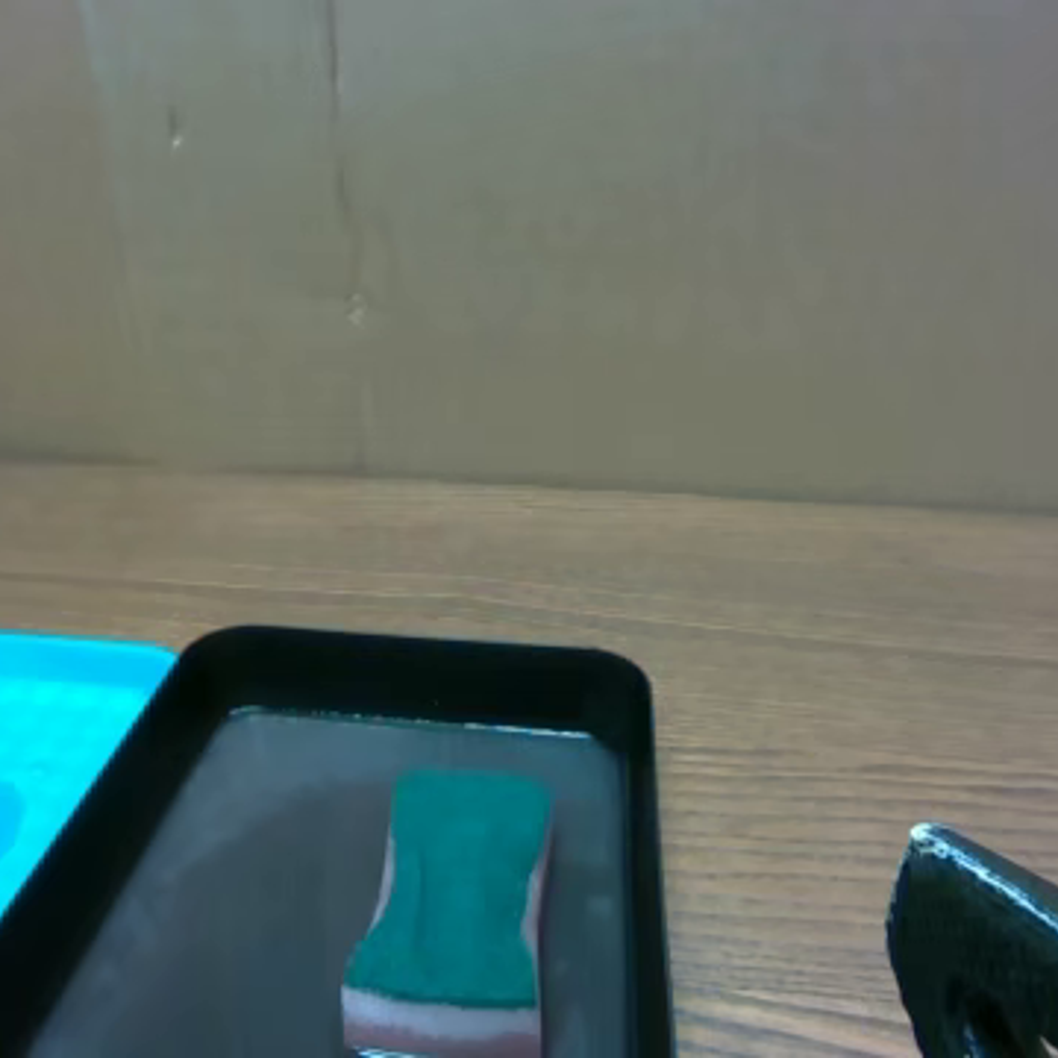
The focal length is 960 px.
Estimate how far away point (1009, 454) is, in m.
0.564
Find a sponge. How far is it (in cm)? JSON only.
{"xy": [442, 988], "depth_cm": 25.7}
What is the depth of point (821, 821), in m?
0.349
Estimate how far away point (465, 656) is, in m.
0.389
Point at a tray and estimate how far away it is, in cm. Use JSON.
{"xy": [180, 930], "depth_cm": 30.9}
